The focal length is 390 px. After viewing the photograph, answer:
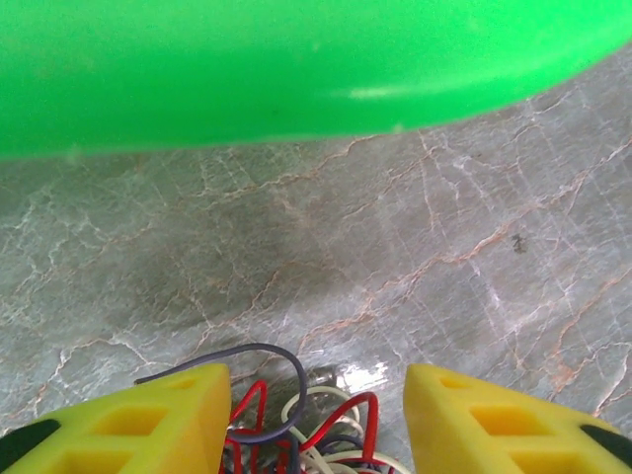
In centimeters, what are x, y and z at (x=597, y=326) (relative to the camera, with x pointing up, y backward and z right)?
(-3.8, -16.4, 12.2)

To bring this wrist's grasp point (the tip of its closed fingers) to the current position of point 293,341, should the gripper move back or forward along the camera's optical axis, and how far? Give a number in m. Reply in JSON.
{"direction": "forward", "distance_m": 0.041}

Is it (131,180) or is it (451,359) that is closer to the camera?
(131,180)

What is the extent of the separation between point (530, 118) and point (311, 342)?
0.117 metres

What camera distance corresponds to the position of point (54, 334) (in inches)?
4.61

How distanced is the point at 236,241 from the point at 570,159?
133mm

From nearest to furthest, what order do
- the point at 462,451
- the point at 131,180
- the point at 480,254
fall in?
1. the point at 462,451
2. the point at 131,180
3. the point at 480,254

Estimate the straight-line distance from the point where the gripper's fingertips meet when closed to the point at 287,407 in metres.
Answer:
0.050

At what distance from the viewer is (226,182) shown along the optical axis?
12.4cm

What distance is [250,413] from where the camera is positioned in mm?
134

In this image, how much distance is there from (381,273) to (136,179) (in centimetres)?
8.7

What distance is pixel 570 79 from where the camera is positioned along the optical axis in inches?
5.82

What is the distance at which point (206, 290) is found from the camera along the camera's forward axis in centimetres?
12.6

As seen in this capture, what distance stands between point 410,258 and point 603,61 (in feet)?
0.360

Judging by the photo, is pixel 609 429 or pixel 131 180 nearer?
pixel 609 429

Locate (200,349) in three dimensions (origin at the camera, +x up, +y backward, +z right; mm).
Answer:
(-37, -127, -36)

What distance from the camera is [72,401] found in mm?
120

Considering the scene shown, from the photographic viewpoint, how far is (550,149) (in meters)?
0.149

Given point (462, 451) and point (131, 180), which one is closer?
point (462, 451)

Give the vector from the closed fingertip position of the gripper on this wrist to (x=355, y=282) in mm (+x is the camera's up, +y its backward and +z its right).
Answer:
(19, -43, 15)

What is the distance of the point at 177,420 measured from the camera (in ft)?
0.216

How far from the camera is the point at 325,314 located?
13.6cm

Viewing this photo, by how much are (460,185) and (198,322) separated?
0.341ft

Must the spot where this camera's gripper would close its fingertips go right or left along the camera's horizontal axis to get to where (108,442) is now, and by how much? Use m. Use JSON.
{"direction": "left", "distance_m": 0.033}

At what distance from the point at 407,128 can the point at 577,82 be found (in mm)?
74

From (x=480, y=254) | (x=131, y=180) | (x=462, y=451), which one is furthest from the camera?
(x=480, y=254)

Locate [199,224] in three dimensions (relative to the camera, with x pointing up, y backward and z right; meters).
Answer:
(0.004, -0.123, -0.035)
